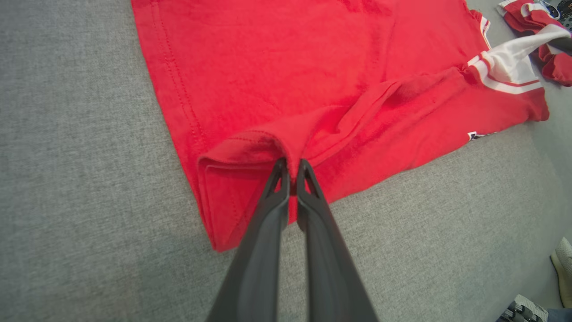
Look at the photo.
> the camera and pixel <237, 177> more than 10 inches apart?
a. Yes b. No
b
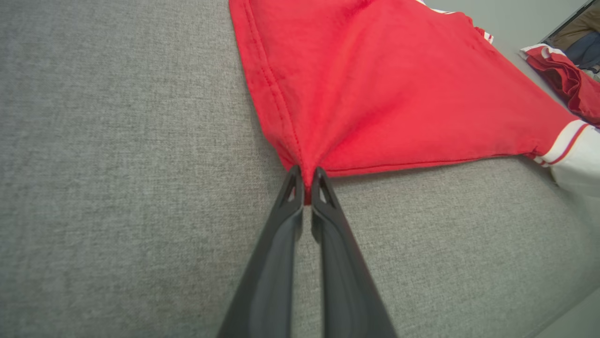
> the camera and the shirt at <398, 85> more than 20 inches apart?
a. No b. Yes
a
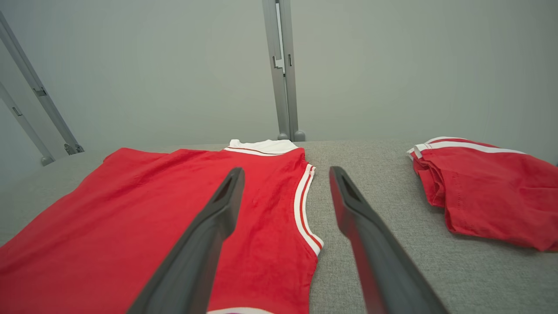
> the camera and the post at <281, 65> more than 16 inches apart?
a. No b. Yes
b
